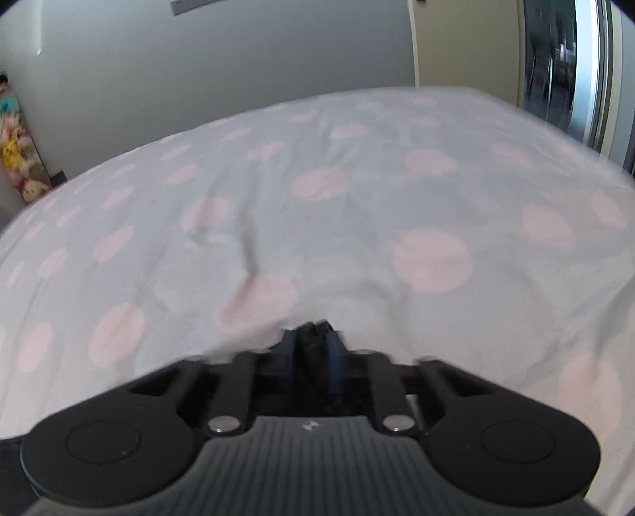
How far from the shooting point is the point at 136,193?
45.2 centimetres

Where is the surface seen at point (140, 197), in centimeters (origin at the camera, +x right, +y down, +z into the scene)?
(-29.6, -12.0, 43.5)

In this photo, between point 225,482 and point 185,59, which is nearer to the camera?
point 225,482

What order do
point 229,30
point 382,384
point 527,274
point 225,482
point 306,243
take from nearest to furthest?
point 225,482, point 382,384, point 527,274, point 306,243, point 229,30

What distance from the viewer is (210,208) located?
0.359 meters

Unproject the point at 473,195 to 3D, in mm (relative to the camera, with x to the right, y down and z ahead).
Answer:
(182, -82, 299)

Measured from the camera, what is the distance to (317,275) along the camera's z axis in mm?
245

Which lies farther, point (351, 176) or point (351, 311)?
point (351, 176)

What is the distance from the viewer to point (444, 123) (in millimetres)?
484

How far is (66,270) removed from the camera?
12.47 inches

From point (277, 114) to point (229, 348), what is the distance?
637 millimetres

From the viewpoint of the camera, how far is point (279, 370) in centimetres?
9.2

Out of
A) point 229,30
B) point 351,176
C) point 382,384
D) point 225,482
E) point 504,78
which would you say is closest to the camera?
point 225,482

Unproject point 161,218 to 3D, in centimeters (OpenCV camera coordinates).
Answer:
(-20.8, -6.7, 36.5)

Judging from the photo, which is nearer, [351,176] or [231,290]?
[231,290]

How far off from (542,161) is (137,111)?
1.694 metres

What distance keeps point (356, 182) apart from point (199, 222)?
19.6 cm

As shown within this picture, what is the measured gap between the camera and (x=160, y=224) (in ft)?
1.156

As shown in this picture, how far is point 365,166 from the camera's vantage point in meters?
0.377

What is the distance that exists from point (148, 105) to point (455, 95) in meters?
1.417

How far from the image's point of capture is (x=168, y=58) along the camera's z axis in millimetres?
1075

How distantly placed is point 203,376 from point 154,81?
1635mm

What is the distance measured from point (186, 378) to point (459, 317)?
186 millimetres
